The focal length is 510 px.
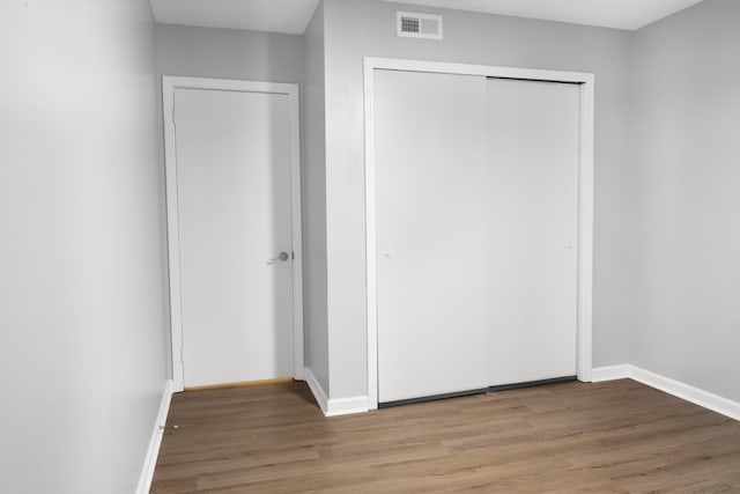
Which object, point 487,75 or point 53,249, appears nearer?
point 53,249

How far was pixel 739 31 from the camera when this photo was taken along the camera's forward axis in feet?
10.2

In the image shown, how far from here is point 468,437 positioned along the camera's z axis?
2941 mm

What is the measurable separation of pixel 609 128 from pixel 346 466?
3.06 m

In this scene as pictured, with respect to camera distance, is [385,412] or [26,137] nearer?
[26,137]

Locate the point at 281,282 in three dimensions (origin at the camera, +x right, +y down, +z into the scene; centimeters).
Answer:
(-68, 28, 394)

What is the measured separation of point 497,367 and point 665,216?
1.61 metres

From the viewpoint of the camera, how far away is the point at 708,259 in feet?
11.0

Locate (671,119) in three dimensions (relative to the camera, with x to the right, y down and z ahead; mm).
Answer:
(2113, -892, 3594)

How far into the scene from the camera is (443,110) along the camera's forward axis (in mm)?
3443

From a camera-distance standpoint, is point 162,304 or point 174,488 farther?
point 162,304

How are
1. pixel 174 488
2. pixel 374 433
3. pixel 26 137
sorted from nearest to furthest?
pixel 26 137, pixel 174 488, pixel 374 433

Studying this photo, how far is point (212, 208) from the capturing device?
3766 mm

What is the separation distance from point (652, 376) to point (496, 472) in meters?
1.91

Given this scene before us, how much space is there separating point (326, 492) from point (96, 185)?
1.70 meters

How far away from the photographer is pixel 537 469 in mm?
2588

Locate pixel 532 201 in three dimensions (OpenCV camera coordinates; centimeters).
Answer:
(118, -33, 373)

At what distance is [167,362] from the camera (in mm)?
3652

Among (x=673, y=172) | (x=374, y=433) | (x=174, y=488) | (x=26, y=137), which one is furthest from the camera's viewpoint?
(x=673, y=172)

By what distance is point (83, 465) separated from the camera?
1304 mm

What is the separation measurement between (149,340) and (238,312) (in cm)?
115

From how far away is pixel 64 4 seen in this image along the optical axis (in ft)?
4.10

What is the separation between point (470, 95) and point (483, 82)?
142 mm
